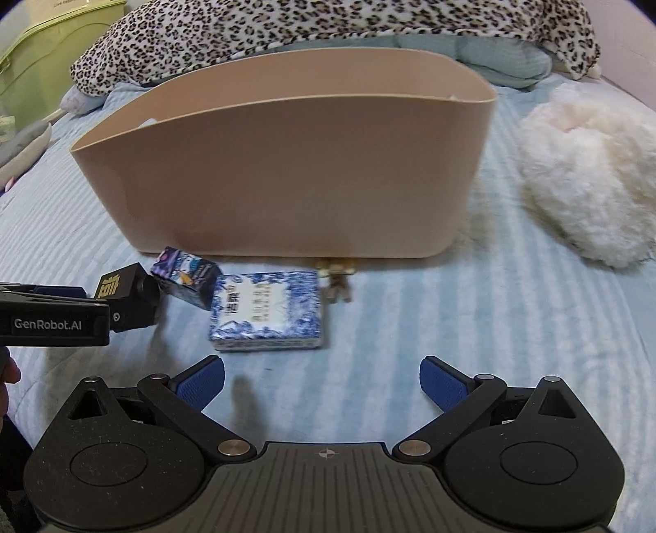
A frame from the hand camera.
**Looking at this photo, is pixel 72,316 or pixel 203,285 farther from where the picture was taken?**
pixel 203,285

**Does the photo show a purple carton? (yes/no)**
yes

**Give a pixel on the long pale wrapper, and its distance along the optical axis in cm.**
I'd need a view that shows the long pale wrapper, and this one doesn't.

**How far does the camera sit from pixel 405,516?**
3.9 centimetres

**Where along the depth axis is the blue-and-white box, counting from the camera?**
16.5 centimetres

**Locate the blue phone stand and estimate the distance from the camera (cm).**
This image doesn't seem to have a blue phone stand in it.

